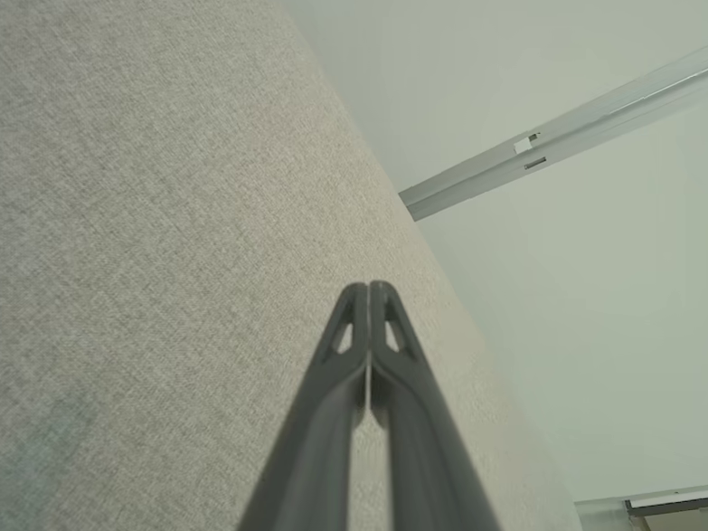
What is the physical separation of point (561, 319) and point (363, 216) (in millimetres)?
686

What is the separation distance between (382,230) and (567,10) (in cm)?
47.0

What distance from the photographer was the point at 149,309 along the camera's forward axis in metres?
0.166

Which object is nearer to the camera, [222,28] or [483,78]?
[222,28]

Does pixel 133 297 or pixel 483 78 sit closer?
pixel 133 297

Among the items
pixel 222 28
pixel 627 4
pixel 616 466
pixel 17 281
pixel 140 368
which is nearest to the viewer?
pixel 17 281

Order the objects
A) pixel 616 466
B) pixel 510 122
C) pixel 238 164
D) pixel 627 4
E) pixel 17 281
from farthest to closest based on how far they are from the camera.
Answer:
pixel 616 466 > pixel 510 122 > pixel 627 4 > pixel 238 164 > pixel 17 281

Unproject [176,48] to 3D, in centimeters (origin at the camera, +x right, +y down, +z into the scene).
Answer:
(-9.2, -11.4, 22.8)

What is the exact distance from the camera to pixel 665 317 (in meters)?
0.807

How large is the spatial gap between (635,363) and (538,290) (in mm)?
261

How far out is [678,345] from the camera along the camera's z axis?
0.829 metres

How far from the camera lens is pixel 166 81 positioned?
212mm

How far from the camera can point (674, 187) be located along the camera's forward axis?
2.195 ft

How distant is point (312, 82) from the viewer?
0.363 m

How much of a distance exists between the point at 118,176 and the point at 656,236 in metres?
0.820

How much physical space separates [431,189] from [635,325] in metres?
0.477

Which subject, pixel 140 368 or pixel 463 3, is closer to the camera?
pixel 140 368

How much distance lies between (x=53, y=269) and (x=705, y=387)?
1.102m

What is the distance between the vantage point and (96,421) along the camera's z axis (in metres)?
0.139

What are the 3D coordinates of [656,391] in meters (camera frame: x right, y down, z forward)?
(0.637, 0.263, 0.900)

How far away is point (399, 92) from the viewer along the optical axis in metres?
0.704

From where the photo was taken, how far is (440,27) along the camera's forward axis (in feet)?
2.098

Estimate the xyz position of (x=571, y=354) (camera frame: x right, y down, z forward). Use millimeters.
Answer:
(455, 184, 909)
